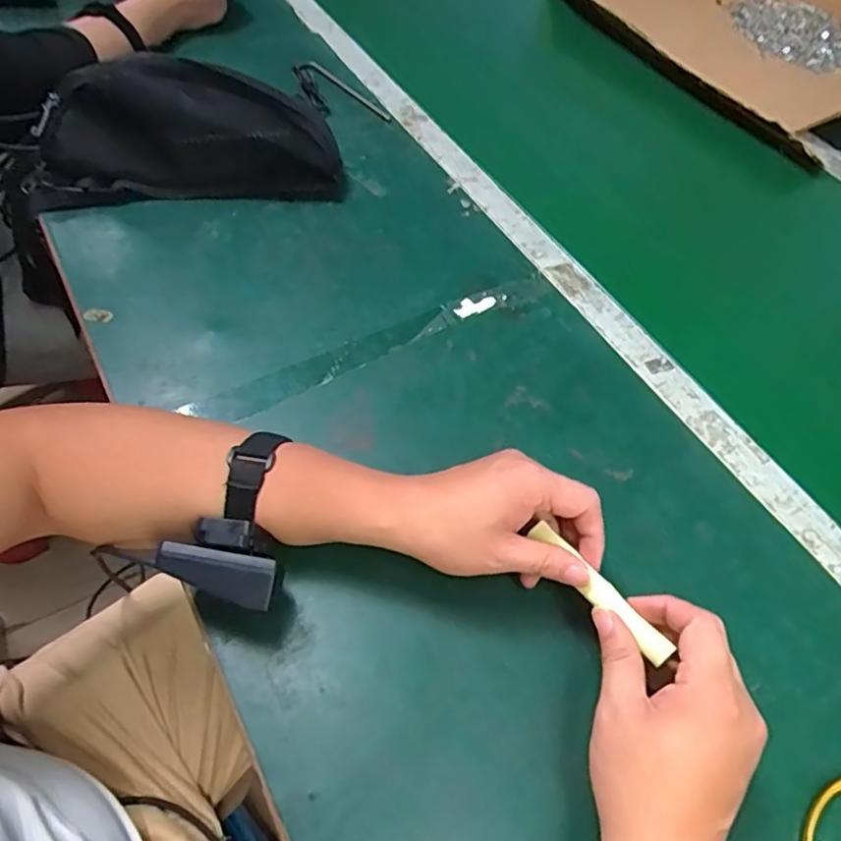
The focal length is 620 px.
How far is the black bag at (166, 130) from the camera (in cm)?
60.0
